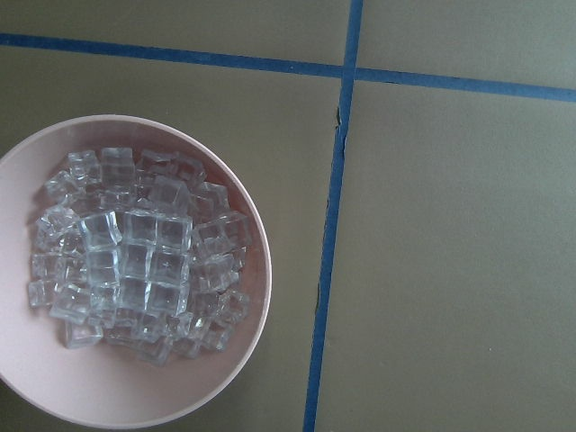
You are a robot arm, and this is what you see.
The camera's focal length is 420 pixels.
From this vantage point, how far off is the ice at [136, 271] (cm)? 30.5 cm
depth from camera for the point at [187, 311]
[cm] 31.3 cm
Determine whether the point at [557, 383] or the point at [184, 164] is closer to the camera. the point at [184, 164]
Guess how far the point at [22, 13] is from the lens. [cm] 35.1 cm
